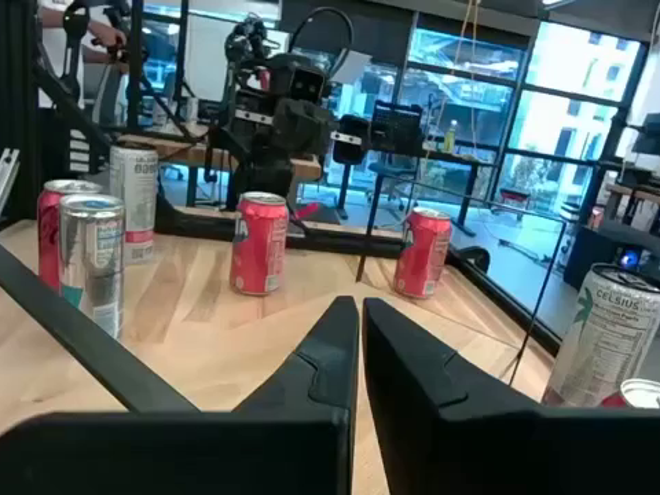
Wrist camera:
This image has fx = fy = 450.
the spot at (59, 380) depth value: 34 cm
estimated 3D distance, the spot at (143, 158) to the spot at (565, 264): 379 cm
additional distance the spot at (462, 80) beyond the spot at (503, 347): 318 cm
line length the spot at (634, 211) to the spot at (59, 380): 426 cm
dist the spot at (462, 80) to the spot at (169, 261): 366 cm
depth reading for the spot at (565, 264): 367 cm
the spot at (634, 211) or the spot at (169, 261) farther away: The spot at (634, 211)
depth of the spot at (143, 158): 56 cm
